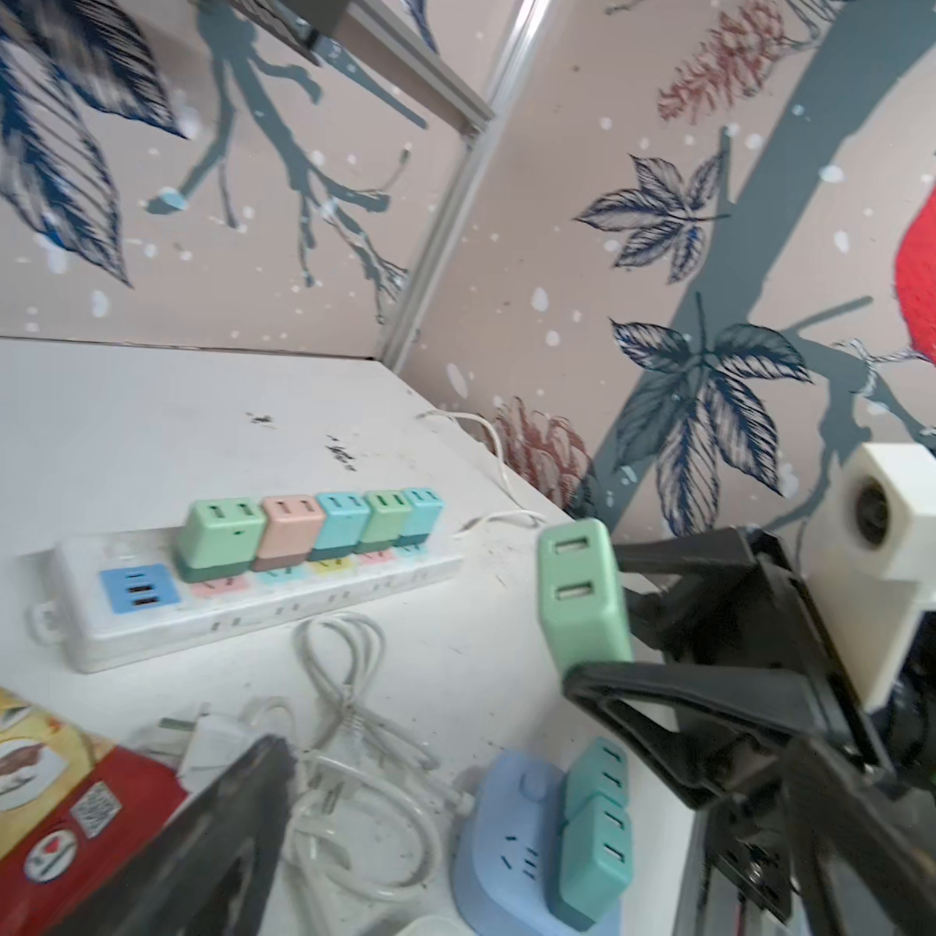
### To stop the mint-green USB charger plug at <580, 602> from being pushed sideways into the blue socket block at <346, 512>, which side of the mint-green USB charger plug should a stopper go on, right or left, as the camera sees it?
left

### In the camera's image, would moving the mint-green USB charger plug straight to the right head it toward the blue socket block at <346, 512>?
no

